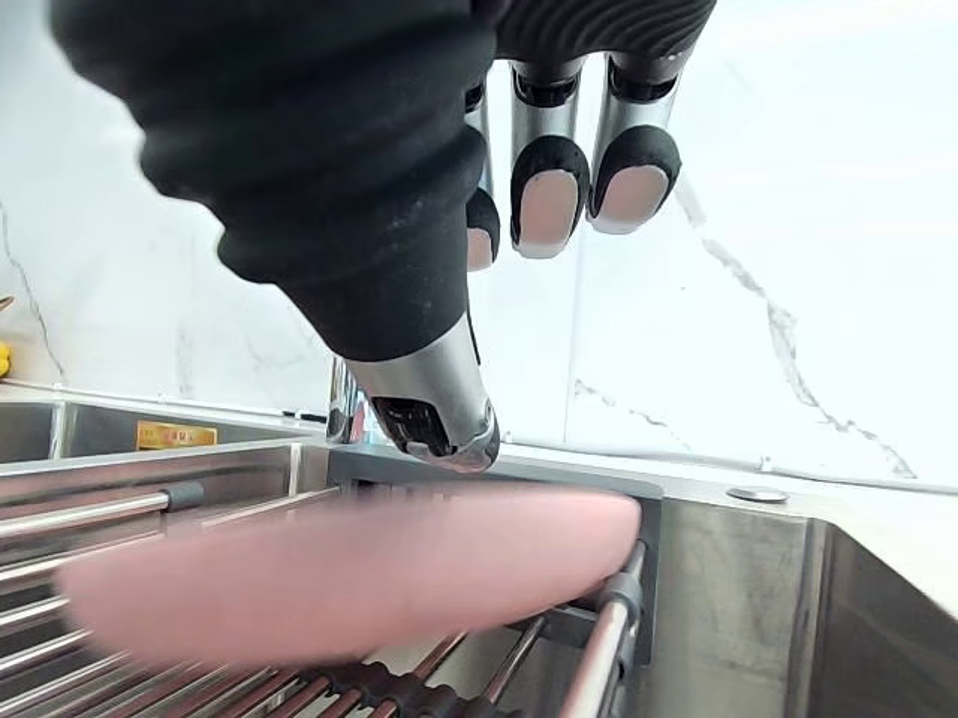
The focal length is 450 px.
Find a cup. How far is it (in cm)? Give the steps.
Position in the image: (345, 576)
Endpoints: (73, 622), (635, 533)
Apparent size = √((635 − 73)² + (622 − 533)²) = 569 px
Physical size ≈ 15.7 cm
Depth = focal length × physical size / apparent size = 450 × 15.7 / 569 = 12.4 cm
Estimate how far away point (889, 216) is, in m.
0.386
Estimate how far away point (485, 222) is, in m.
0.123
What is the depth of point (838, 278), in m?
0.390
